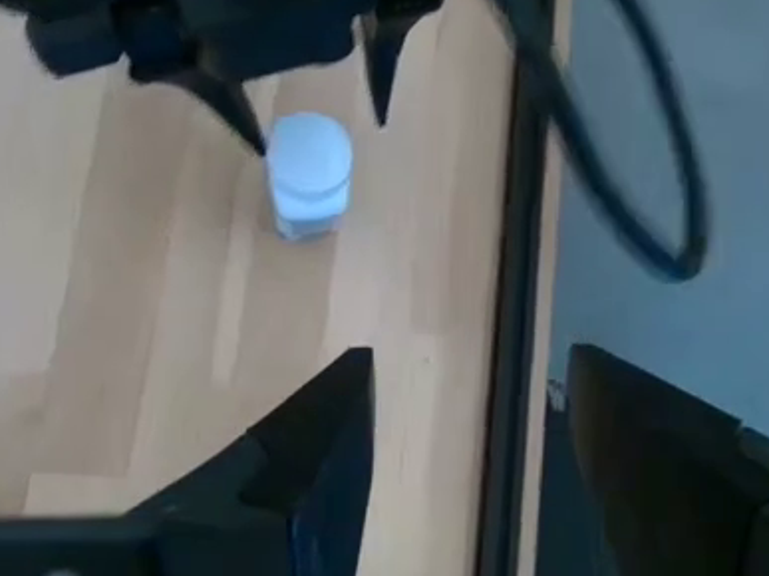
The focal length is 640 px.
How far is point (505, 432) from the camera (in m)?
0.37
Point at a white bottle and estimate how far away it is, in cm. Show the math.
Location: (308, 145)
Edge pixels: (269, 176), (348, 176)
Size in the image = 348 − 269 = 79 px
Actual size ≈ 3.7 cm
Distance from the camera = focal length × actual size / size in the image = 640 × 3.7 / 79 = 30.0 cm
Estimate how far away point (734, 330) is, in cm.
133.8
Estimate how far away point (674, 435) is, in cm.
7.4
